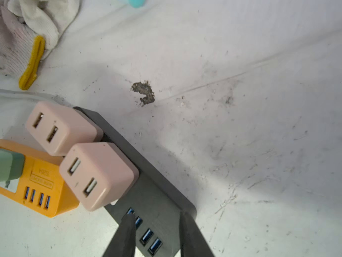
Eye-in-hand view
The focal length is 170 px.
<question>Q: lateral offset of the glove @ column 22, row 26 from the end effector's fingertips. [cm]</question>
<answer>Should be 19 cm left.</answer>
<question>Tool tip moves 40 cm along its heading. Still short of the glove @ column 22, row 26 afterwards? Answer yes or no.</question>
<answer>no</answer>
